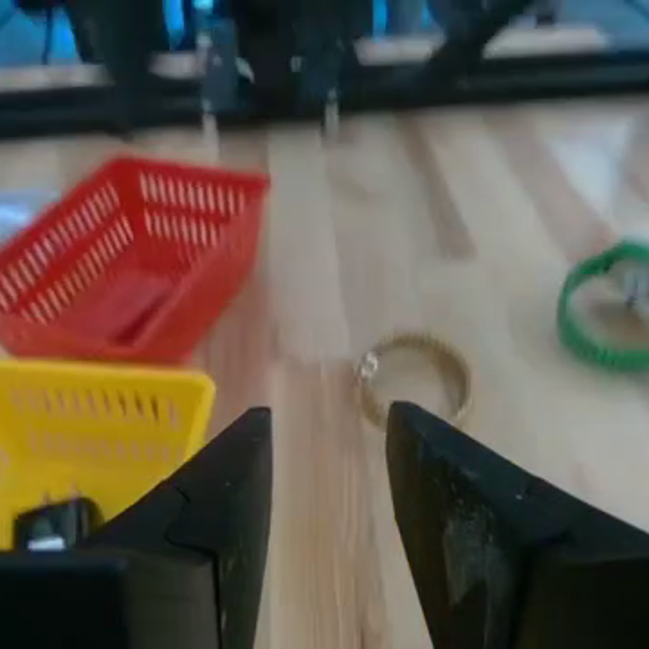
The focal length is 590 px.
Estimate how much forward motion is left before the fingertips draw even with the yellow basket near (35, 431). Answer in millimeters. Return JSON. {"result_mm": 132}
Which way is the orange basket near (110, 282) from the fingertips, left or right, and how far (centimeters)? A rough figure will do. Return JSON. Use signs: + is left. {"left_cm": 12}
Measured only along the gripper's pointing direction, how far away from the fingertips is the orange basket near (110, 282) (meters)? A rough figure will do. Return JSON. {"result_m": 0.26}
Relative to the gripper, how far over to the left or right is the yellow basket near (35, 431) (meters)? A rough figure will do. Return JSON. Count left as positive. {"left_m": 0.12}
